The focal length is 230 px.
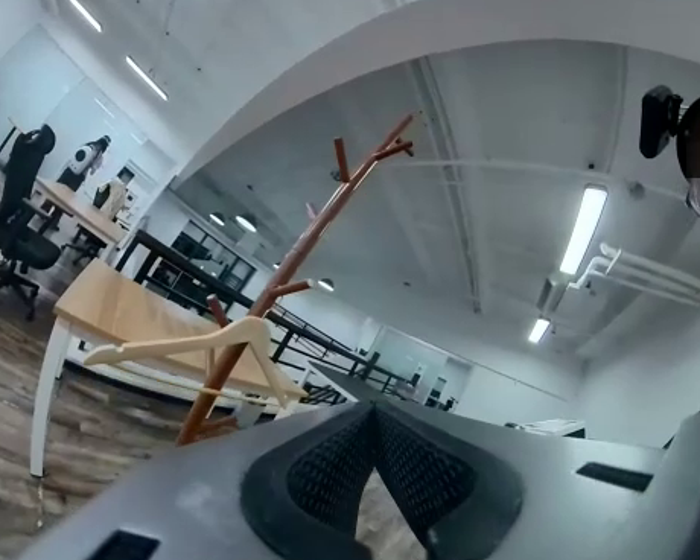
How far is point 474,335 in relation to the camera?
4.714 m

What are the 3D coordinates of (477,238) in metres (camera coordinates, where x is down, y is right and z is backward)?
(-0.644, 1.894, -3.128)

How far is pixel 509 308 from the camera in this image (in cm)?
414.1

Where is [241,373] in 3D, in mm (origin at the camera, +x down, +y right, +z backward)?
(421, -500, -958)

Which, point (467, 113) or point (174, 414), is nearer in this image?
point (174, 414)

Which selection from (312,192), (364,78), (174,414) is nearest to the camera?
(174,414)

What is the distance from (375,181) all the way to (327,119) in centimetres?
108.5

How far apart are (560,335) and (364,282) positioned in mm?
4911

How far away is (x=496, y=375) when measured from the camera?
4.134 m

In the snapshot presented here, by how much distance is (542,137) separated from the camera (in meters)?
1.458

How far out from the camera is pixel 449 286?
15.685 feet

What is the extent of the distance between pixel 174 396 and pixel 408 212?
356.9cm

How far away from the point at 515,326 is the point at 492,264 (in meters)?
2.123

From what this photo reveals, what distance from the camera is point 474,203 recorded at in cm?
262.4

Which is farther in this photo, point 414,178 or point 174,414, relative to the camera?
point 414,178

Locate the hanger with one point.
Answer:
(181,346)

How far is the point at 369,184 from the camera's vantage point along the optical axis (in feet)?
10.979

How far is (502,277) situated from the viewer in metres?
3.506
